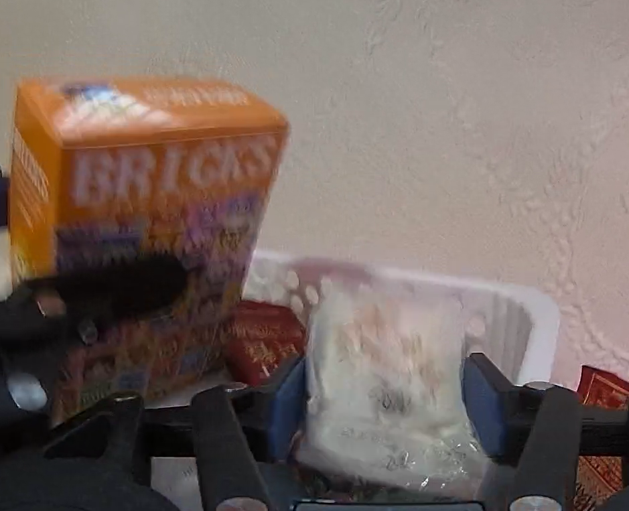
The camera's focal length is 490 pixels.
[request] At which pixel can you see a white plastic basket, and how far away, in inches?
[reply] (x=523, y=319), 7.2 in
